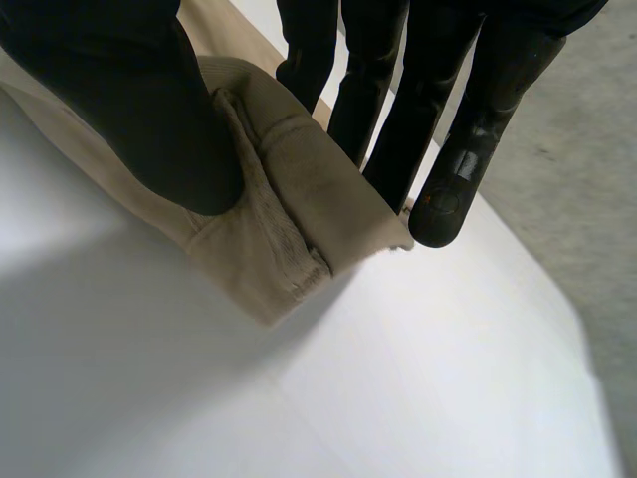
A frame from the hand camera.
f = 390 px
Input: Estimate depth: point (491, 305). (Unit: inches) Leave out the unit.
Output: 15.6
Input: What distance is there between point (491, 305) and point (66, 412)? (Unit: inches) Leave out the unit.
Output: 14.7
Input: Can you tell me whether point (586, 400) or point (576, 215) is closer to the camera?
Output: point (586, 400)
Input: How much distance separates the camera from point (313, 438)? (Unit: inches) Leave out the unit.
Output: 7.3
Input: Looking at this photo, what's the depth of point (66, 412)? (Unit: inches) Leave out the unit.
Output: 5.2
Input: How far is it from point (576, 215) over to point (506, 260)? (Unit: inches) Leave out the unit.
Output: 6.1
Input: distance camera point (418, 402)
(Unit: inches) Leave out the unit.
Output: 9.7
